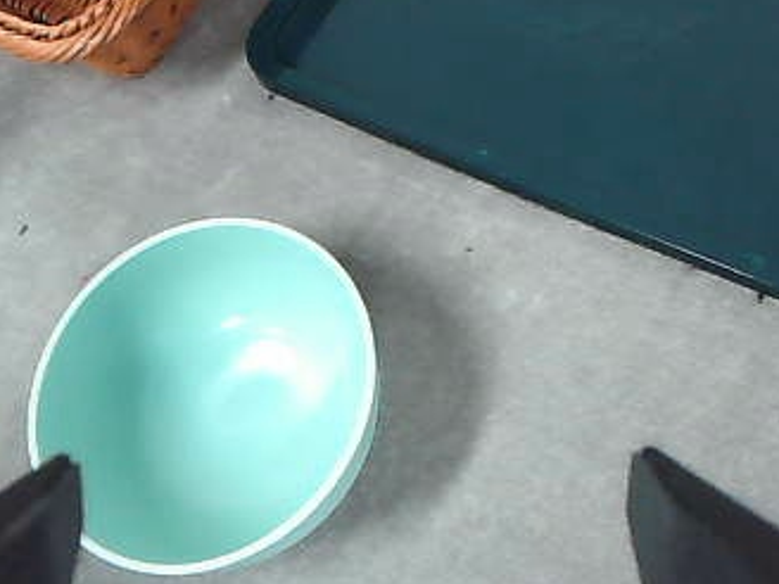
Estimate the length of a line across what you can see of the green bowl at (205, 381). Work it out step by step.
True size ≈ 12.2 cm
Opposite edges: (203, 221), (203, 570)
Size in the image = 570 − 221 = 349 px
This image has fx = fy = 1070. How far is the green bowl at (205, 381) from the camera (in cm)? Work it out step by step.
Depth = focal length × true size / size in the image = 1070 × 12.2 / 349 = 37.4 cm
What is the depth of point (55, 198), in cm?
47.0
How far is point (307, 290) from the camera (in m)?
0.385
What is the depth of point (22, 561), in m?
0.103
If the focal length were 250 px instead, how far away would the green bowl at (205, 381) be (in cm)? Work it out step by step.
Depth = focal length × true size / size in the image = 250 × 12.2 / 349 = 8.7 cm
